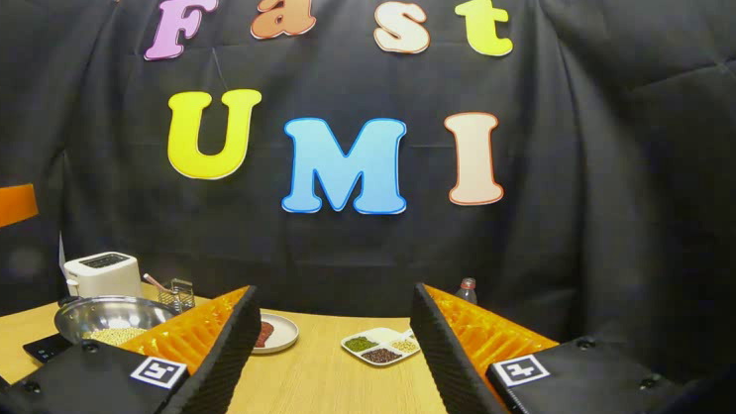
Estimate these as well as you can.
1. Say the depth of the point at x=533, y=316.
The point at x=533, y=316 has a depth from the camera of 86.8 cm.
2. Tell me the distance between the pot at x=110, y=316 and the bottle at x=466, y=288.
The real-world distance between the pot at x=110, y=316 and the bottle at x=466, y=288 is approximately 78.5 cm.
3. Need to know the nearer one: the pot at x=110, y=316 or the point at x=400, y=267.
Comparing how far the pot at x=110, y=316 and the point at x=400, y=267 are from the camera, the nearer is the pot at x=110, y=316.
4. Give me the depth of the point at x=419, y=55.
In this image, the depth of the point at x=419, y=55 is roughly 94.8 cm.
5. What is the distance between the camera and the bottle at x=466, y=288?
The estimated depth of the bottle at x=466, y=288 from the camera is 65.2 cm.
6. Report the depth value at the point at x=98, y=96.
The camera is separated from the point at x=98, y=96 by 82.6 cm.
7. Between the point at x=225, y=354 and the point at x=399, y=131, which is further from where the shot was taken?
Of the point at x=399, y=131 and the point at x=225, y=354, the more remote from the camera is the point at x=399, y=131.
